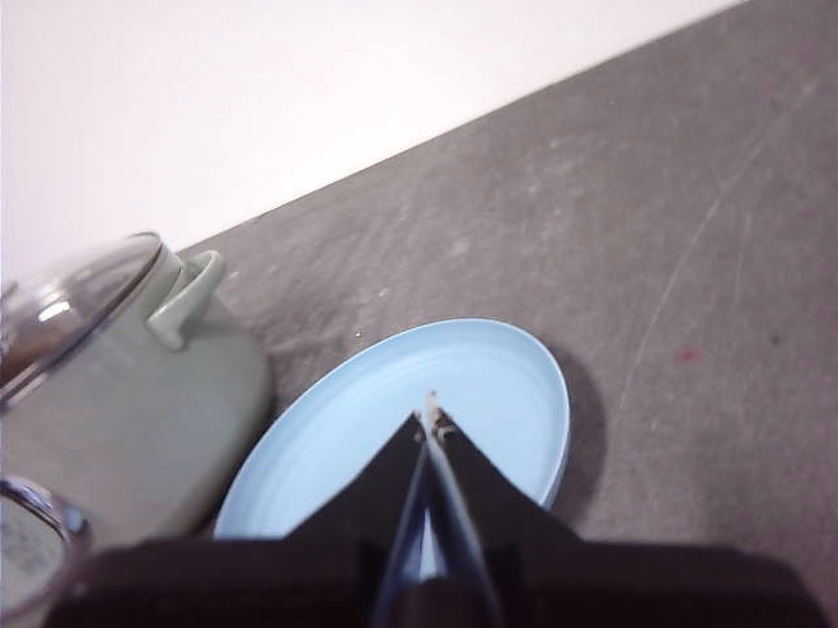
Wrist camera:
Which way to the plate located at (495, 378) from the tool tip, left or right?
right
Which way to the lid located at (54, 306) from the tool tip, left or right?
left
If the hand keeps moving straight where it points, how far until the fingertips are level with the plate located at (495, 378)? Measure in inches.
6.9 in
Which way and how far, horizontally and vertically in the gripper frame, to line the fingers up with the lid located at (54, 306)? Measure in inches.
left by 11.5 in / down by 3.6 in
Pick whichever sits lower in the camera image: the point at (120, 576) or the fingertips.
the point at (120, 576)
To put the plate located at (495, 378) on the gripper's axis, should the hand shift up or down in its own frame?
down
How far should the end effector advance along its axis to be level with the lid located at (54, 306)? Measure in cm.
31.8 cm
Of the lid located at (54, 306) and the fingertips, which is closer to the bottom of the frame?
the fingertips
